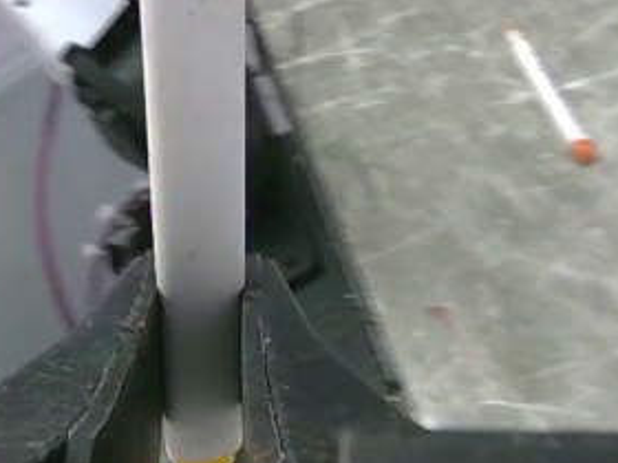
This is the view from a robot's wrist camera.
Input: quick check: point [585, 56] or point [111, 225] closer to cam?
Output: Point [585, 56] is nearer the lens.
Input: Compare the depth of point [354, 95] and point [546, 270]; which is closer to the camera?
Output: Closer: point [546, 270]
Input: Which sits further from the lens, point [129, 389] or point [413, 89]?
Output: Point [413, 89].
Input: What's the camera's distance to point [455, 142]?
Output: That's 505 mm.
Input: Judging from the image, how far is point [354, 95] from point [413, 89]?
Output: They're about 42 mm apart.
